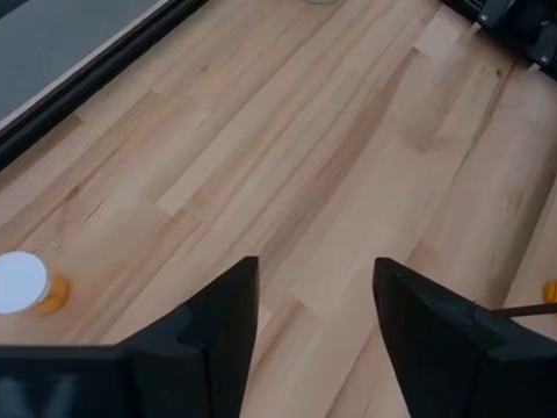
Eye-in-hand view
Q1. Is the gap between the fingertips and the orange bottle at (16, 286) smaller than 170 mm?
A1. nope

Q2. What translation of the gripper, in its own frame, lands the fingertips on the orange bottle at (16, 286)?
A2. left: 209 mm / down: 88 mm / forward: 140 mm

